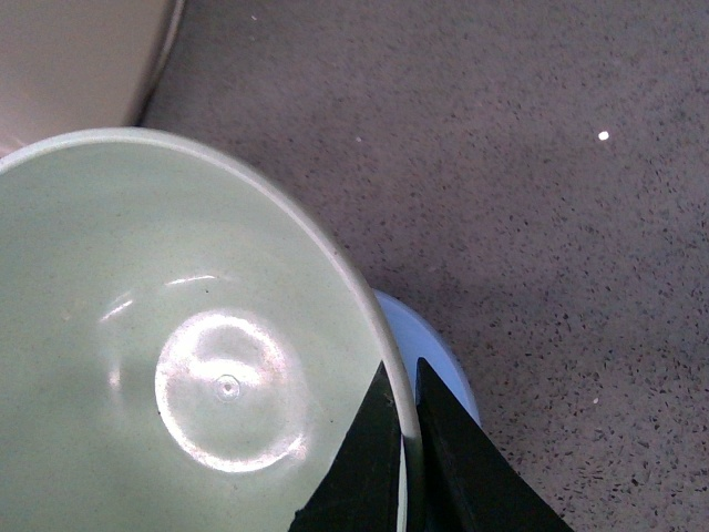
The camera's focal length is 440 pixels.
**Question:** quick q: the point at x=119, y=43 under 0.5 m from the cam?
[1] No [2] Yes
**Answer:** 2

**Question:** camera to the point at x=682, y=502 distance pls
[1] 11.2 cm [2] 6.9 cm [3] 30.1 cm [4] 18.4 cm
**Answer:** 4

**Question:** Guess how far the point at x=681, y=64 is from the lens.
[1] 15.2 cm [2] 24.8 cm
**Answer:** 2

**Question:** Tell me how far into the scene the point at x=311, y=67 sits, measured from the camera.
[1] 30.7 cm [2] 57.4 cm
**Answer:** 1

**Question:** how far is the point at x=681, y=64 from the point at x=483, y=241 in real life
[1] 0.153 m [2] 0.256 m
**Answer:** 1

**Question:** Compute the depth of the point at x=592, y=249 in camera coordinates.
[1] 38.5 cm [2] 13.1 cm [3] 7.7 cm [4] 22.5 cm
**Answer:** 4

